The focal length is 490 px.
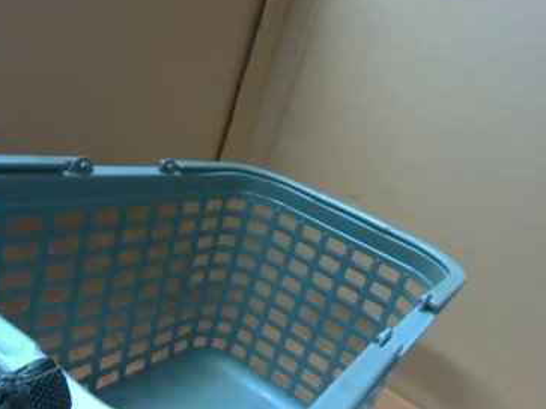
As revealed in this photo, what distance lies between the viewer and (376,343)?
10.83 inches

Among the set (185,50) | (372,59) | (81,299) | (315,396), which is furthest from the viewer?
(372,59)

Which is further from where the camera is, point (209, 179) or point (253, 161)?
point (253, 161)

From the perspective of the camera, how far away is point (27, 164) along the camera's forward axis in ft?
1.252

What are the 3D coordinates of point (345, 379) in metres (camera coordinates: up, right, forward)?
(-0.086, 0.036, 0.235)

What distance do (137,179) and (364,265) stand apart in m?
0.260

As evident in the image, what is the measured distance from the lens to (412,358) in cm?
71.1

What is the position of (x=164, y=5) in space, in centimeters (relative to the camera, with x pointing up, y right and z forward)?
(23.6, -12.5, 60.3)

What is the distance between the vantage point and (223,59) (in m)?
0.713

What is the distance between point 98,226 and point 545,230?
52.9 centimetres

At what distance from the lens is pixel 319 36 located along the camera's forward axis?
2.550ft

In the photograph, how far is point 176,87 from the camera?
26.12 inches

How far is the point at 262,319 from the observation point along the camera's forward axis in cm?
63.2

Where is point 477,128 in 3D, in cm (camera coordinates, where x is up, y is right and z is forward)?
(10.6, 28.3, 64.4)

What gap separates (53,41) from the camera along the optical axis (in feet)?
1.695

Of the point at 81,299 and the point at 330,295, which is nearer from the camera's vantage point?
the point at 81,299

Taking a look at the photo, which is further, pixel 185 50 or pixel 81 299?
pixel 185 50

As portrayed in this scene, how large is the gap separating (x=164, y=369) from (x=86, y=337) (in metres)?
0.142

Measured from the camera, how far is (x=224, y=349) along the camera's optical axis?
0.667m

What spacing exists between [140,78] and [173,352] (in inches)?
13.31

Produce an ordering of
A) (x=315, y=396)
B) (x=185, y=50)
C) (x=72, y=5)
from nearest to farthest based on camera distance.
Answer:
(x=72, y=5), (x=315, y=396), (x=185, y=50)

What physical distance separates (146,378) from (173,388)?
0.111ft

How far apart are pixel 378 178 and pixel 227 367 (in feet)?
1.135
